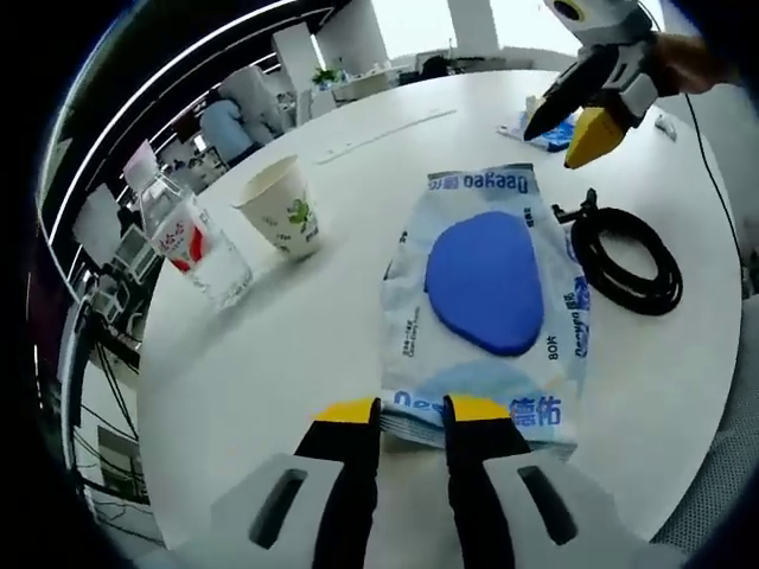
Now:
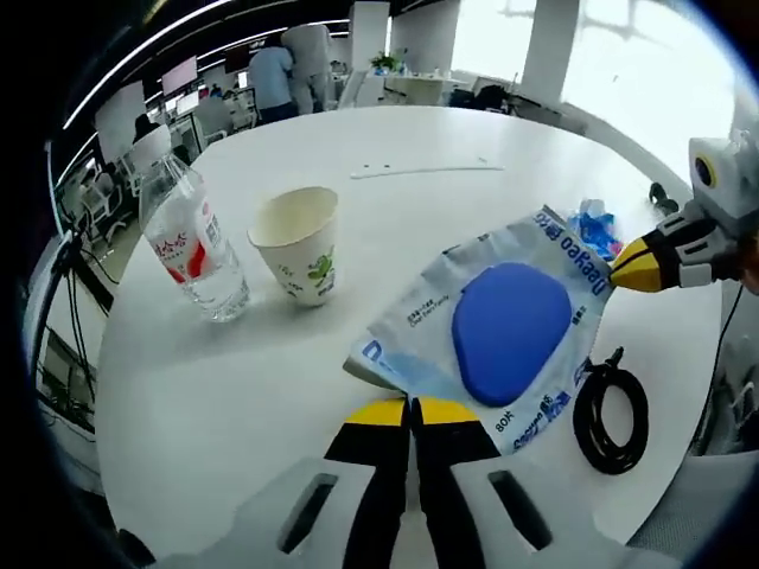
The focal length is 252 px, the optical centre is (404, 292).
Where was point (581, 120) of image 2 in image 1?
[526, 57]
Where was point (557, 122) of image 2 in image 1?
[503, 66]
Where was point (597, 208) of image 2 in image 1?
hidden
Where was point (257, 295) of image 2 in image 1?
[259, 273]
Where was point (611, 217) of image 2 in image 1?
hidden
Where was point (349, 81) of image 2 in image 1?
[298, 104]
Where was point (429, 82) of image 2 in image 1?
[374, 77]
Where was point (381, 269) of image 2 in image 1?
[360, 209]
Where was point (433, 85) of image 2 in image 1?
[378, 79]
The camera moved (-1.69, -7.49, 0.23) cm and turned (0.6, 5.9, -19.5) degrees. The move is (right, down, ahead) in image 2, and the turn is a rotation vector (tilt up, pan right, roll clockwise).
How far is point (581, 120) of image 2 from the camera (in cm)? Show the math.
Same point in image 1: (526, 57)
Lens distortion: too large to triangulate
Depth by eye ≈ 151.7 cm
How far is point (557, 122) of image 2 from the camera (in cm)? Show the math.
Same point in image 1: (503, 66)
Lens distortion: too large to triangulate
Depth by eye ≈ 149.1 cm
